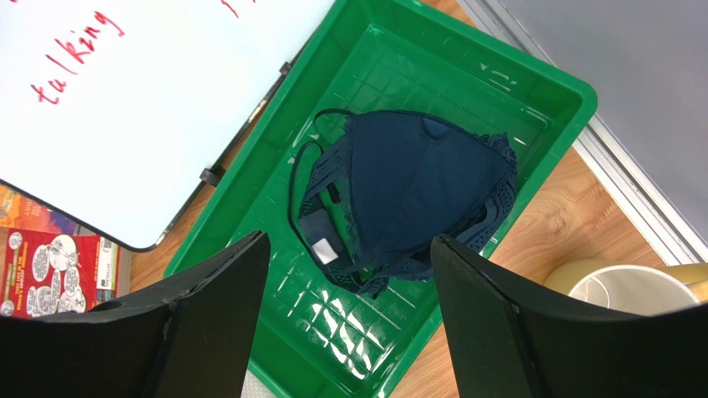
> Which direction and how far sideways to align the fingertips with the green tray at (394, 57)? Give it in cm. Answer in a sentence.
The lateral offset of the green tray at (394, 57) from the gripper fingertips is 4.8 centimetres to the right.
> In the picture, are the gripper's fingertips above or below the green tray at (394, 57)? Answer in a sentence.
In the picture, the gripper's fingertips are below the green tray at (394, 57).
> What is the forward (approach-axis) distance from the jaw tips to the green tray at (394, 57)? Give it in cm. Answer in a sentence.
Only counting the approach direction, the green tray at (394, 57) is forward of the fingertip plane by 27.7 centimetres.
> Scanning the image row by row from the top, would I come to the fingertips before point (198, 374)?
Yes.
